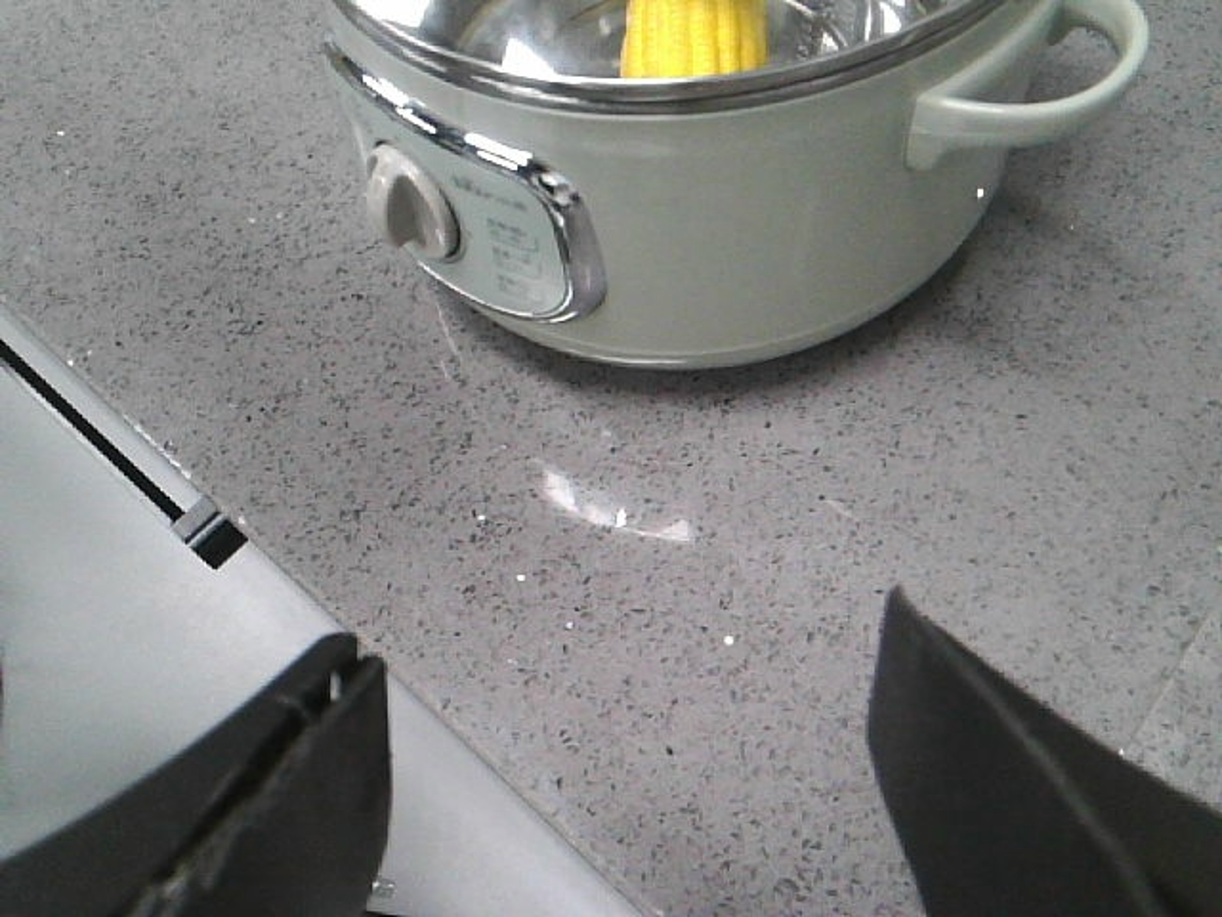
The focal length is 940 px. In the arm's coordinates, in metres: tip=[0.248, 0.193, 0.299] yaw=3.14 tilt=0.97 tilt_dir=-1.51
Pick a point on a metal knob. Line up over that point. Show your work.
Metal knob: at (405, 201)
Spot straight below the gripper: below the picture
Error right in the picture: about -0.072 m
Error up in the picture: about 0.188 m
Picture right, in the arm's axes = (cos(yaw), sin(yaw)) = (cos(3.14), sin(3.14)) = (-1.000, 0.002)
Picture up, in the arm's axes = (-sin(yaw), cos(yaw)) = (-0.002, -1.000)
Move = error right * picture right + error up * picture up = -0.072 * (-1.000, 0.002) + 0.188 * (-0.002, -1.000) = (0.072, -0.188) m
New position = tip + move = (0.248, 0.193) + (0.072, -0.188) = (0.320, 0.005) m
Length of the move = sqrt(0.072^2 + (-0.188)^2) = 0.201 m
Already lined up (within 0.02 m)? 0.201 >= 0.02, so no
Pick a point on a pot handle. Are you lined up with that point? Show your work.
Pot handle: at (948, 119)
Spot straight below the gripper: below the picture
Error right in the picture: about 0.085 m
Error up in the picture: about 0.172 m
Picture right, in the arm's axes = (cos(yaw), sin(yaw)) = (cos(3.14), sin(3.14)) = (-1.000, 0.002)
Picture up, in the arm's axes = (-sin(yaw), cos(yaw)) = (-0.002, -1.000)
Move = error right * picture right + error up * picture up = 0.085 * (-1.000, 0.002) + 0.172 * (-0.002, -1.000) = (-0.085, -0.172) m
New position = tip + move = (0.248, 0.193) + (-0.085, -0.172) = (0.163, 0.021) m
Length of the move = sqrt((-0.085)^2 + (-0.172)^2) = 0.192 m
Lined up (within 0.02 m)? 0.192 >= 0.02, so no
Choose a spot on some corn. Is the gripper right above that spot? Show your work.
Corn: at (676, 37)
Spot straight below the gripper: below the picture
Error right in the picture: about 0.016 m
Error up in the picture: about 0.256 m
Picture right, in the arm's axes = (cos(yaw), sin(yaw)) = (cos(3.14), sin(3.14)) = (-1.000, 0.002)
Picture up, in the arm's axes = (-sin(yaw), cos(yaw)) = (-0.002, -1.000)
Move = error right * picture right + error up * picture up = 0.016 * (-1.000, 0.002) + 0.256 * (-0.002, -1.000) = (-0.017, -0.256) m
New position = tip + move = (0.248, 0.193) + (-0.017, -0.256) = (0.231, -0.063) m
Length of the move = sqrt((-0.017)^2 + (-0.256)^2) = 0.257 m
Lined up (within 0.02 m)? 0.257 >= 0.02, so no
